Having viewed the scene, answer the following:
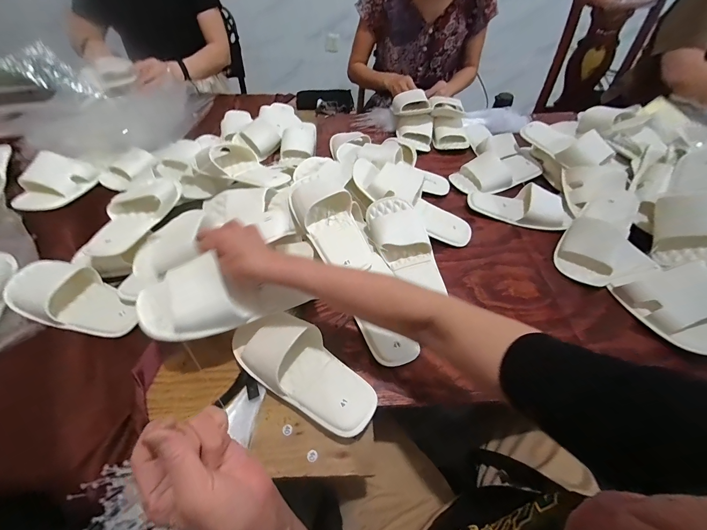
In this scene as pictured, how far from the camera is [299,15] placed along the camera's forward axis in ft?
6.775

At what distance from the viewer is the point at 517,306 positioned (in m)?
0.525

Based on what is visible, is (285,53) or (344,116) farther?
(285,53)

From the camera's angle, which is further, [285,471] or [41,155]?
[41,155]

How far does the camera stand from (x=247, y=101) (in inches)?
42.56

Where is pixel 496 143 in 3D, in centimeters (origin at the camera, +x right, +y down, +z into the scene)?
(40.8, -34.7, 86.2)

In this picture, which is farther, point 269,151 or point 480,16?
point 480,16

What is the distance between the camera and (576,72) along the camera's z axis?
57.36 inches

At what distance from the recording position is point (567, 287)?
551 mm

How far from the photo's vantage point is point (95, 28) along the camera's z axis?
1.079m

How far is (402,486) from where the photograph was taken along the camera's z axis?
0.470 m

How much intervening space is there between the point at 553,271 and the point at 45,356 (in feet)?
2.858

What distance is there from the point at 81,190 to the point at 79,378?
0.483m

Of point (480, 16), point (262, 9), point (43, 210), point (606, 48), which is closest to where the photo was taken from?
point (43, 210)

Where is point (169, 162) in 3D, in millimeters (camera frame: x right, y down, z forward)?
(-462, -257, 759)

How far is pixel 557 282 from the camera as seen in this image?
564 millimetres

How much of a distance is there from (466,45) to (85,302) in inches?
50.41

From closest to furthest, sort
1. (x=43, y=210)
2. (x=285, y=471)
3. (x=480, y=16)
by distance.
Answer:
(x=285, y=471) < (x=43, y=210) < (x=480, y=16)

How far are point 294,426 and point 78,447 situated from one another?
0.265m

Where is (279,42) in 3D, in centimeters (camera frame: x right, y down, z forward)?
(-54.7, -164.9, 224.1)

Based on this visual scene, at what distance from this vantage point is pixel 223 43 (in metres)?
1.159

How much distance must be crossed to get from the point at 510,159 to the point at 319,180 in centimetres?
55.0

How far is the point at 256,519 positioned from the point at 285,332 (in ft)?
0.713
